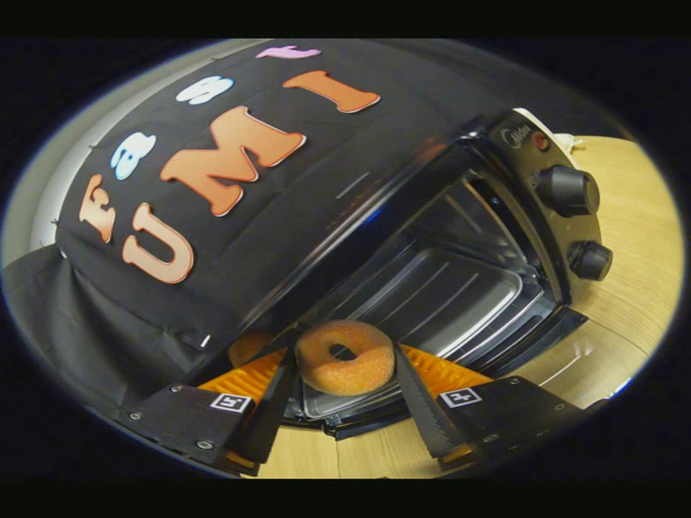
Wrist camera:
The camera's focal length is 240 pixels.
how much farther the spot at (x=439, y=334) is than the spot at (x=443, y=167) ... 0.07 metres
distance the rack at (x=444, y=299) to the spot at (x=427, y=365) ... 0.09 metres
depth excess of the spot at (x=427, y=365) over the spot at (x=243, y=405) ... 0.04 metres
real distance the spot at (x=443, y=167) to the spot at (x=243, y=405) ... 0.13 metres
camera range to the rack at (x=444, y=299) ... 0.18 metres
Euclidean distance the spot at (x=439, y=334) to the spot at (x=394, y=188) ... 0.13 metres
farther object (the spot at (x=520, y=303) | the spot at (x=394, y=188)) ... The spot at (x=520, y=303)
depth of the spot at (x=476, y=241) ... 0.16 metres
